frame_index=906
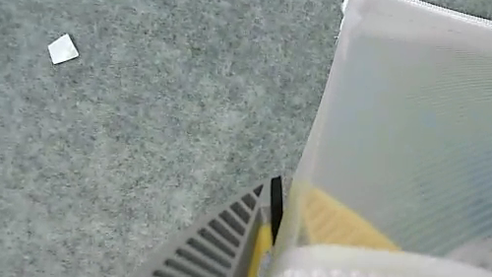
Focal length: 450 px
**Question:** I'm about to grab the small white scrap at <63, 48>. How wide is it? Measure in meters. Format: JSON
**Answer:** {"estimate_m": 0.015}

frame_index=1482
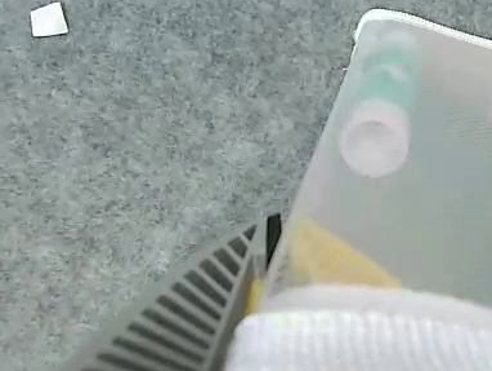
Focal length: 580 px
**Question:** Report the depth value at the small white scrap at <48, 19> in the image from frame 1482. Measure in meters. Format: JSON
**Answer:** {"estimate_m": 0.233}

